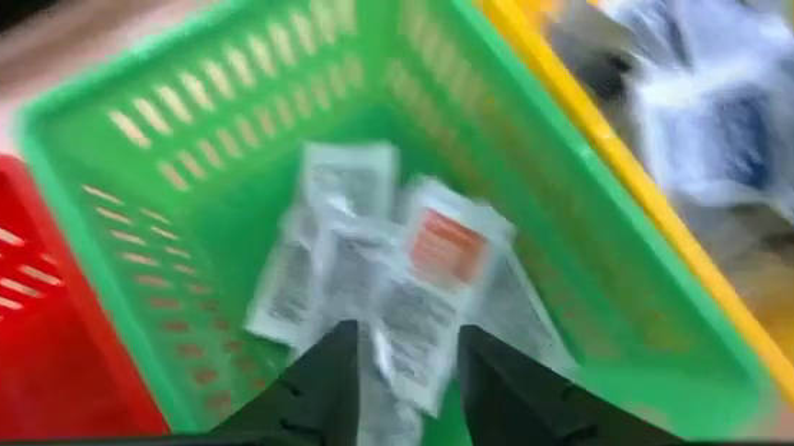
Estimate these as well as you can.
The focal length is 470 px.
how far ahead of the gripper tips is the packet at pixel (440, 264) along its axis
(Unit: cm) Approximately 3cm.
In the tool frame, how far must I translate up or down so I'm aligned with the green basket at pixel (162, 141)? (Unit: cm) Up 4cm.
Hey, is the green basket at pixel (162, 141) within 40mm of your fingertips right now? Nope
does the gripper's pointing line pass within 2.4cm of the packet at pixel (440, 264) Yep
